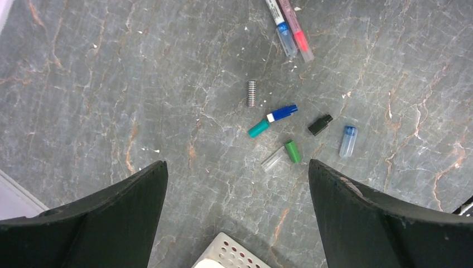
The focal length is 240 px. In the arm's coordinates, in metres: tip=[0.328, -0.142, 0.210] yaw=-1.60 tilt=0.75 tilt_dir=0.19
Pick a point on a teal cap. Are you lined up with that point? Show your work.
Teal cap: at (261, 127)
Where the gripper would land if lowered vertically: (266, 127)
Gap right in the picture ≈ -0.007 m
Gap up in the picture ≈ 0.001 m
Picture right, in the arm's axes = (cos(yaw), sin(yaw)) = (cos(-1.60), sin(-1.60)) = (-0.029, -1.000)
Picture up, in the arm's axes = (-sin(yaw), cos(yaw)) = (1.000, -0.029)
Move = gap right × picture right + gap up × picture up = -0.007 × (-0.029, -1.000) + 0.001 × (1.000, -0.029) = (0.001, 0.007) m
Goal = tip + move = (0.328, -0.142) + (0.001, 0.007) = (0.329, -0.135) m
Distance to move = √(0.001² + 0.007²) = 0.007 m
Lined up (within 0.02 m)? 0.007 < 0.02, so yes
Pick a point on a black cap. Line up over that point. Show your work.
Black cap: at (317, 127)
Where the gripper would land if lowered vertically: (266, 127)
Gap right in the picture ≈ 0.067 m
Gap up in the picture ≈ 0.001 m
Picture right, in the arm's axes = (cos(yaw), sin(yaw)) = (cos(-1.60), sin(-1.60)) = (-0.029, -1.000)
Picture up, in the arm's axes = (-sin(yaw), cos(yaw)) = (1.000, -0.029)
Move = gap right × picture right + gap up × picture up = 0.067 × (-0.029, -1.000) + 0.001 × (1.000, -0.029) = (-0.001, -0.067) m
Goal = tip + move = (0.328, -0.142) + (-0.001, -0.067) = (0.327, -0.209) m
Distance to move = √((-0.001)² + (-0.067)²) = 0.067 m
Lined up already (within 0.02 m)? 0.067 ≥ 0.02, so no
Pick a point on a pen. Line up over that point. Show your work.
Pen: at (299, 36)
Where the gripper would land if lowered vertically: (266, 127)
Gap right in the picture ≈ 0.042 m
Gap up in the picture ≈ 0.116 m
Picture right, in the arm's axes = (cos(yaw), sin(yaw)) = (cos(-1.60), sin(-1.60)) = (-0.029, -1.000)
Picture up, in the arm's axes = (-sin(yaw), cos(yaw)) = (1.000, -0.029)
Move = gap right × picture right + gap up × picture up = 0.042 × (-0.029, -1.000) + 0.116 × (1.000, -0.029) = (0.115, -0.045) m
Goal = tip + move = (0.328, -0.142) + (0.115, -0.045) = (0.443, -0.187) m
Distance to move = √(0.115² + (-0.045)²) = 0.123 m
Lined up already (within 0.02 m)? 0.123 ≥ 0.02, so no
